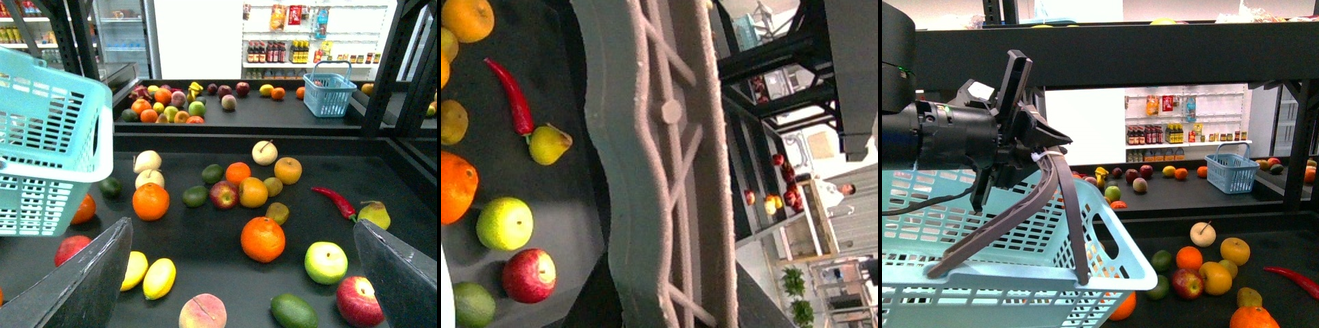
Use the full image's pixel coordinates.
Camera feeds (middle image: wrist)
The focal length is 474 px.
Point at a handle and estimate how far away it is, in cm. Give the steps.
Pixel: (651, 142)
Edges: (592, 138), (724, 115)
Size in pixels = sqrt((724 - 592)^2 + (138 - 115)^2) = 134 px
True size: about 2.0 cm
Depth = focal length * true size / size in pixels = 474 * 2.0 / 134 = 7.1 cm
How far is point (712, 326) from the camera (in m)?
0.07
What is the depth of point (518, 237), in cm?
68.2
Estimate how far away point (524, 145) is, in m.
0.86
